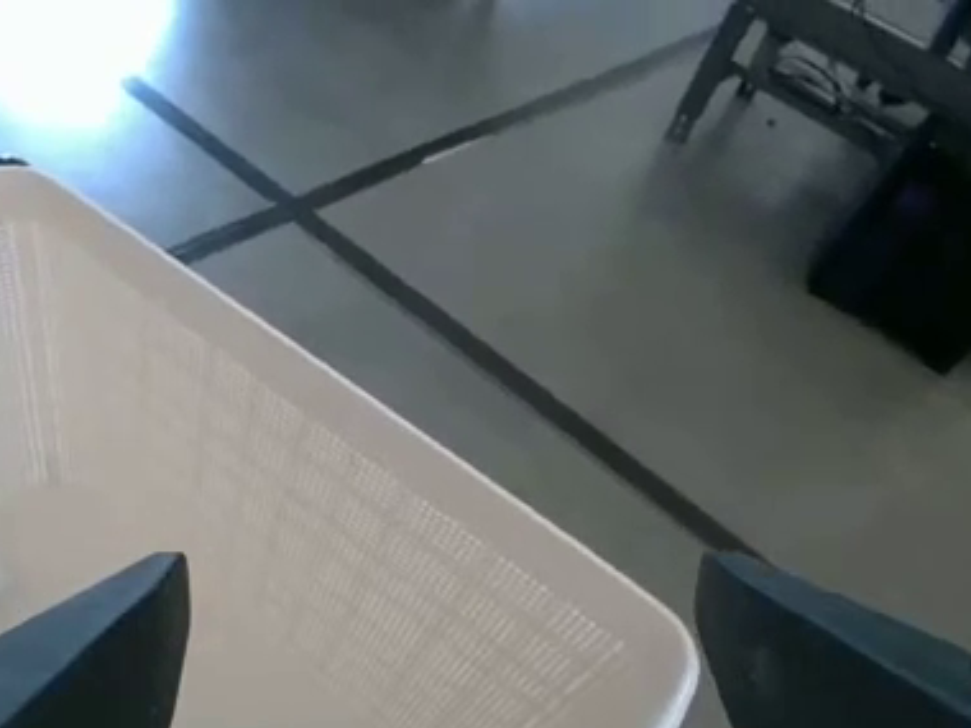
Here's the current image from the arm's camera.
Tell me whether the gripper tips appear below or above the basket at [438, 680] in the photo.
In the photo, the gripper tips are above the basket at [438, 680].
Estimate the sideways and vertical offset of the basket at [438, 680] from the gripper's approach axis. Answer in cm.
You'd move 1.3 cm to the right and 18.4 cm down.
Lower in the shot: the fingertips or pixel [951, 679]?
Pixel [951, 679] is lower in the shot.
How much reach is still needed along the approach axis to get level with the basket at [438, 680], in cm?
Close to 24.3 cm.
